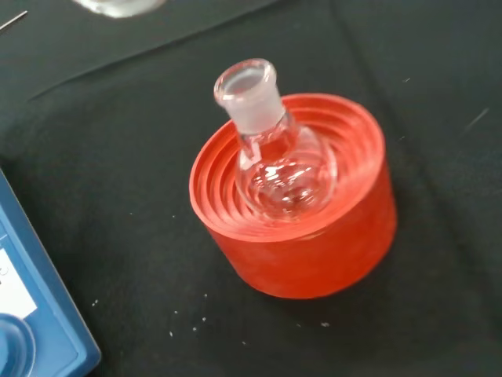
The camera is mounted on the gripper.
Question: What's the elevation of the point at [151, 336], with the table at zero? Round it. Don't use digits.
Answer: Zero inches

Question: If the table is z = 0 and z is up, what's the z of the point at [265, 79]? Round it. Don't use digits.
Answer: Four inches

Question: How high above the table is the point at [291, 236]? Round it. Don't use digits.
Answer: Two inches

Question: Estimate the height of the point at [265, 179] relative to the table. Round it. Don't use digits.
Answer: Two inches

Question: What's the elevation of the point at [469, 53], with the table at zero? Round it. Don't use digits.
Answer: Zero inches

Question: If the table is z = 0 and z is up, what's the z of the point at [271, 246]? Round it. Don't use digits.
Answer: Two inches

